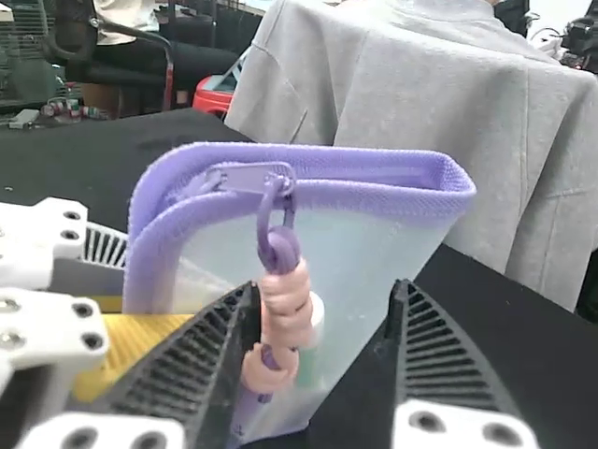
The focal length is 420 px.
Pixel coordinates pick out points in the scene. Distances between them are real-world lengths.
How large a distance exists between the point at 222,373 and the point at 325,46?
0.574 m

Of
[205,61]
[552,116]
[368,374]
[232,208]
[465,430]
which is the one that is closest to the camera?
[465,430]

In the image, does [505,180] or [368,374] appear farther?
[505,180]

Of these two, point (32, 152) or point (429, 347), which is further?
point (32, 152)

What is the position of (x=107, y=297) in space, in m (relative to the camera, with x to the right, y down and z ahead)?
(-0.066, 0.028, 0.150)

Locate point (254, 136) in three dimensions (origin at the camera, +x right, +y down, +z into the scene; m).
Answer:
(-0.064, -0.135, 0.686)

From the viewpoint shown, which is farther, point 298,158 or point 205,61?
point 205,61

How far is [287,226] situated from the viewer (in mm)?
140

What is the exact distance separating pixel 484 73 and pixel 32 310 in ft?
1.635

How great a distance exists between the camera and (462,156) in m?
0.516

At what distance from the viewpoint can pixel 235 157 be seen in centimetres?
13.9

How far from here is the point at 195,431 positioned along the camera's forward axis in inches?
3.11

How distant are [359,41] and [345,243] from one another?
46.3cm

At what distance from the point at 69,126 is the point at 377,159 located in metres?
0.547

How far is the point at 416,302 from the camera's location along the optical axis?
0.126m

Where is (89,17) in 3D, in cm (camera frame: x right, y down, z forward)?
(-71.0, -69.9, 147.3)

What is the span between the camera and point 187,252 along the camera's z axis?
135 millimetres

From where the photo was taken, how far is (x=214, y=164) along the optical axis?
13.4 centimetres

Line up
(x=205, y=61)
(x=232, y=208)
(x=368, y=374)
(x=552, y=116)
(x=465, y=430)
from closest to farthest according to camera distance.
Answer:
(x=465, y=430) < (x=232, y=208) < (x=368, y=374) < (x=552, y=116) < (x=205, y=61)

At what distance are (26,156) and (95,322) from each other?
48.5 centimetres

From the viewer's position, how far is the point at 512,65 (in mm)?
459

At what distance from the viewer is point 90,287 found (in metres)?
0.145

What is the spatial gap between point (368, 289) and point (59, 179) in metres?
0.418
